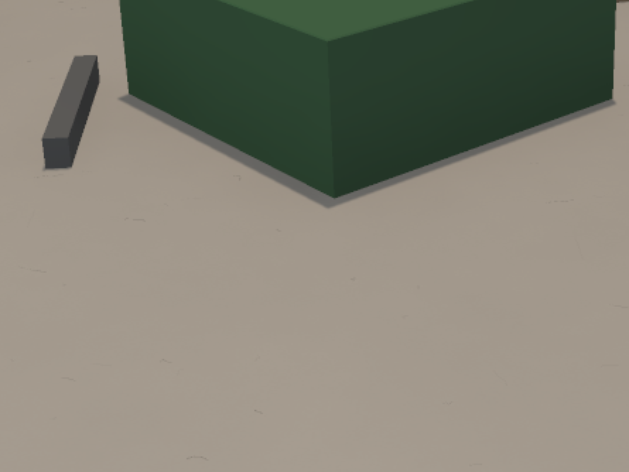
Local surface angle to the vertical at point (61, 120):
90°
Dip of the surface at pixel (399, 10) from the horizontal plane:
1°
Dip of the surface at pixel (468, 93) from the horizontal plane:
90°
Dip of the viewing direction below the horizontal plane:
26°
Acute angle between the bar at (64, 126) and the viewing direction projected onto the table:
0°
